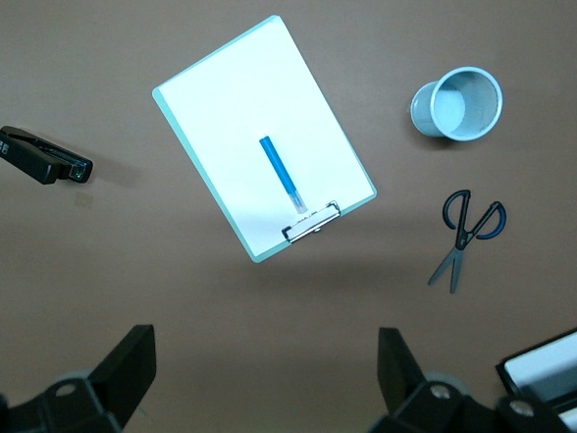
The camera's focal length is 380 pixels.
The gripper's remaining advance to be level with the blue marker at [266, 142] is 0.42 metres.
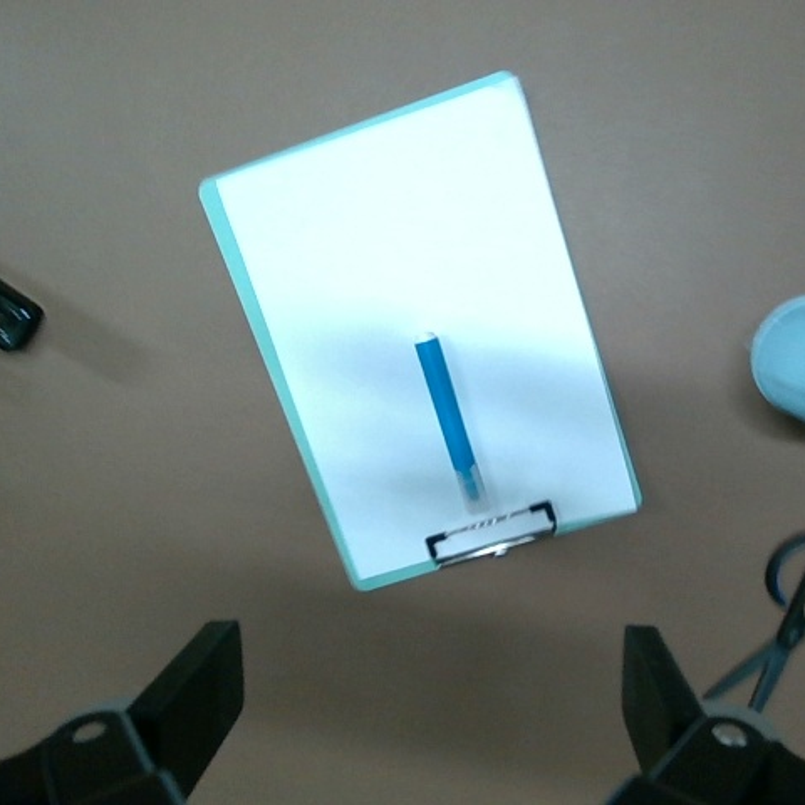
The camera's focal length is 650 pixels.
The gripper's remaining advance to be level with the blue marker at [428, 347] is 0.28 metres.
